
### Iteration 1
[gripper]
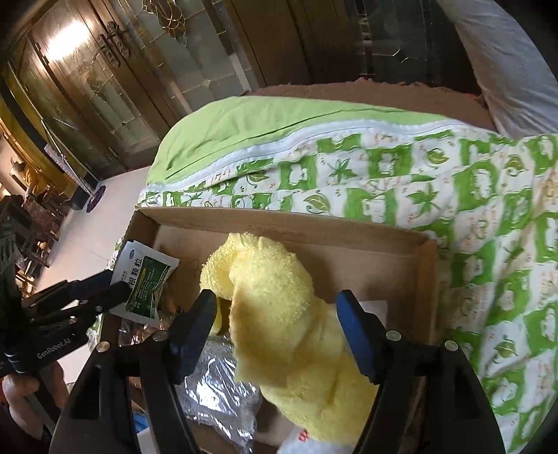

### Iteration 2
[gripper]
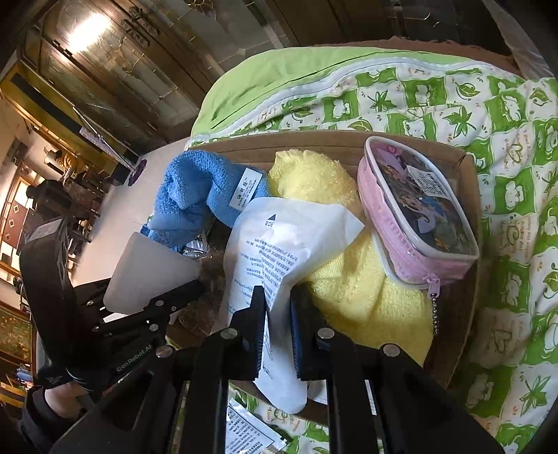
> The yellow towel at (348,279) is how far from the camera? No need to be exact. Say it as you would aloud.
One hundred three millimetres
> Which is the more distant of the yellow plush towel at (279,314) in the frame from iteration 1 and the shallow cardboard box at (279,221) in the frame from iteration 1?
The shallow cardboard box
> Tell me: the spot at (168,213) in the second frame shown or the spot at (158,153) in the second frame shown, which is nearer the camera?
The spot at (168,213) in the second frame shown
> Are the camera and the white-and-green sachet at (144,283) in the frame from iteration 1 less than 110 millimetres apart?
No
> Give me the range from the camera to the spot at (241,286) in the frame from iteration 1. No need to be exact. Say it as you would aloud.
One hundred thirty-one millimetres
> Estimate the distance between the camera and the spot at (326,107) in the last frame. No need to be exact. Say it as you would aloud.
Two hundred two millimetres
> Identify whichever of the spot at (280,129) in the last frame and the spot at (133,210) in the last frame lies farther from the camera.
The spot at (133,210) in the last frame
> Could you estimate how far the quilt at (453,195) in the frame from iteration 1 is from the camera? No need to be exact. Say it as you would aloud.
One hundred fourteen millimetres
